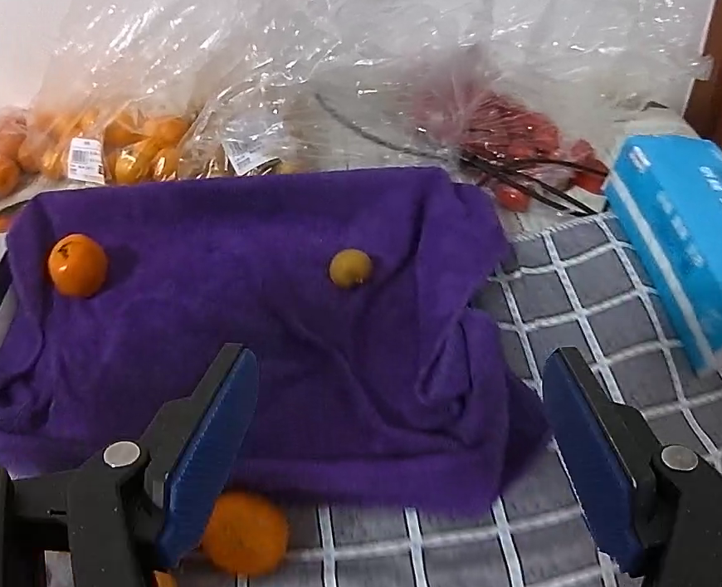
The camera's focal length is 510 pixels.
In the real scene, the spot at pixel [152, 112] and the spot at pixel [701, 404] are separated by 0.462 m, point to point.
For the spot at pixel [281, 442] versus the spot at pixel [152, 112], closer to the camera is the spot at pixel [281, 442].
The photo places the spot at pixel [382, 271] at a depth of 0.320 m.
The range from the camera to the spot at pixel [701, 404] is 0.244 m.
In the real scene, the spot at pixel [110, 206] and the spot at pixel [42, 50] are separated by 0.230 m, point to point.
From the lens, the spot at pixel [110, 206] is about 0.349 m away.
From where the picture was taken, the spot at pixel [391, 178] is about 0.338 m away.
